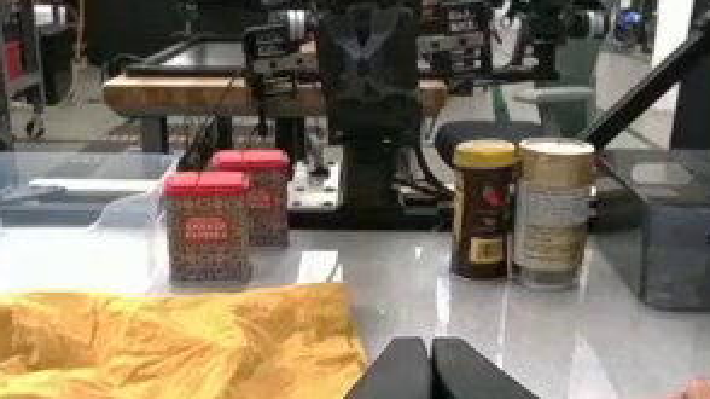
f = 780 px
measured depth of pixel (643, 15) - 416.6 centimetres
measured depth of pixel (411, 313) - 57.9 centimetres
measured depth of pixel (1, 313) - 49.5 centimetres
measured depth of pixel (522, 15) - 194.9 centimetres
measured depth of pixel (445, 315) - 57.5 centimetres
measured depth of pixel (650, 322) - 56.5 centimetres
